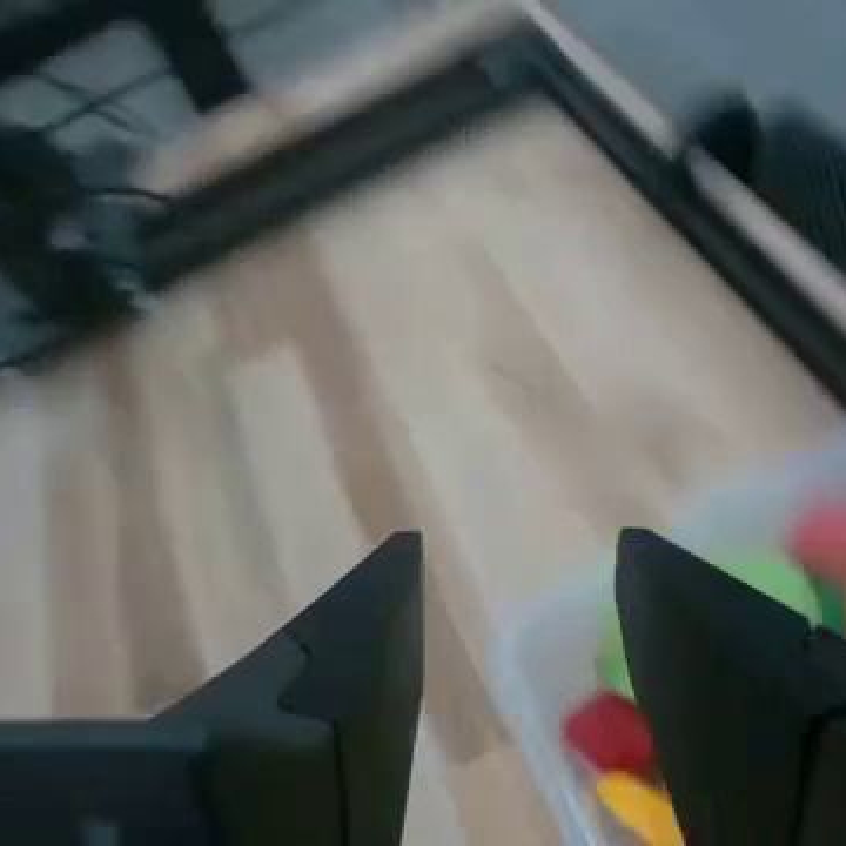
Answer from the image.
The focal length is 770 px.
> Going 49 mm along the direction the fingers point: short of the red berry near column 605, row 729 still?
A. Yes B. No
A.
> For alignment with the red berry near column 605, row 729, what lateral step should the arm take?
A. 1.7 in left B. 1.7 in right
B.
